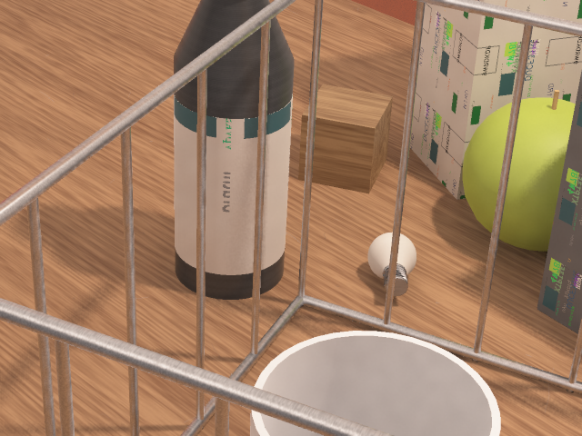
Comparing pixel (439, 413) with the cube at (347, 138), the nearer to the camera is pixel (439, 413).
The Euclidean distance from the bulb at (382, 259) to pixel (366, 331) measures 15 centimetres.
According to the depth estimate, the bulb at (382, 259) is 61 centimetres from the camera.
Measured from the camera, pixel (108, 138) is 39 centimetres away.
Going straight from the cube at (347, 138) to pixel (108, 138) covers 31 centimetres.
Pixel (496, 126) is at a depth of 63 centimetres.
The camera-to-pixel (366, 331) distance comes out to 46 centimetres.
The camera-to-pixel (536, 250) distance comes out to 64 centimetres.
